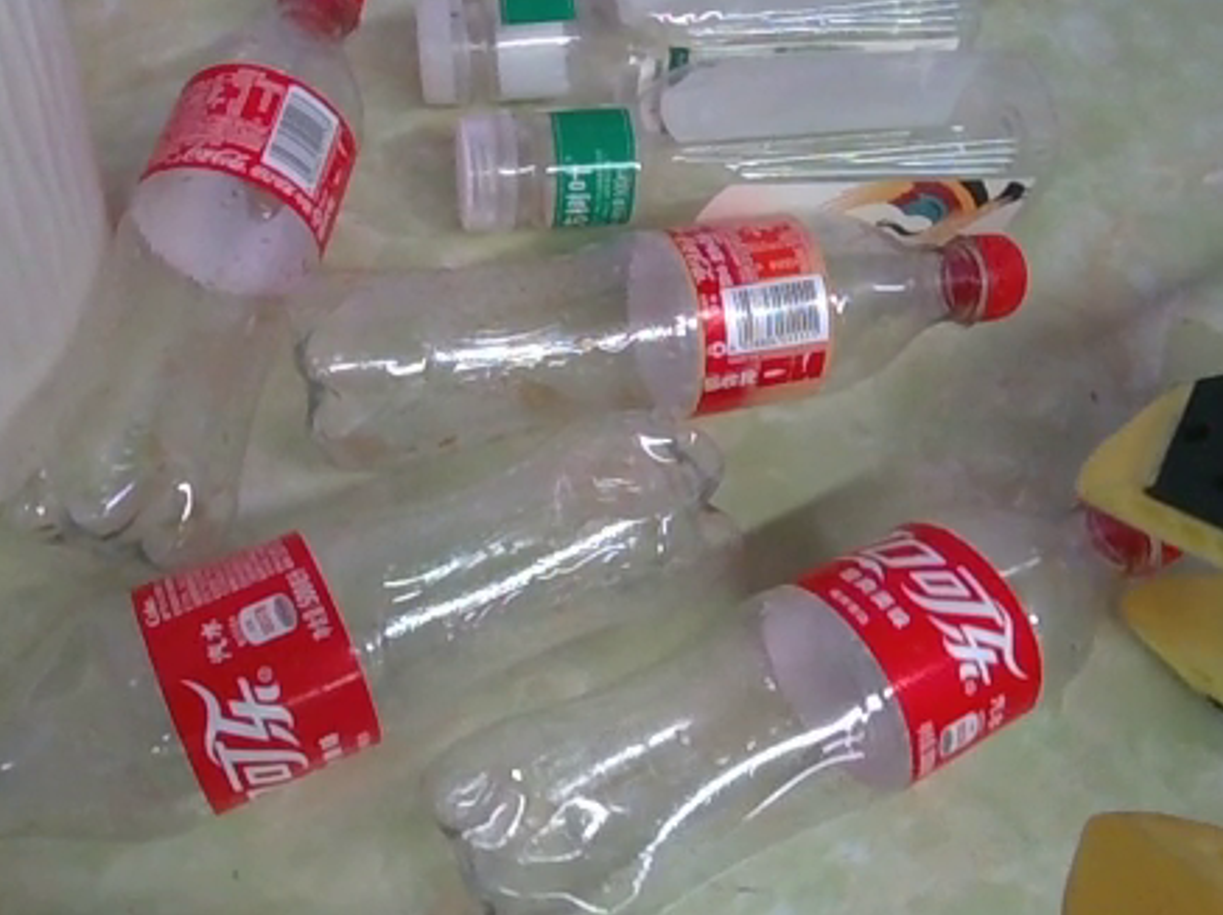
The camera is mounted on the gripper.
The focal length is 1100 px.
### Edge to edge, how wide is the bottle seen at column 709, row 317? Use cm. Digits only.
6

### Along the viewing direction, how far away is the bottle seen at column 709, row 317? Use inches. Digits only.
13

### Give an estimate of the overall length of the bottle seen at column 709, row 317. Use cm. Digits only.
24

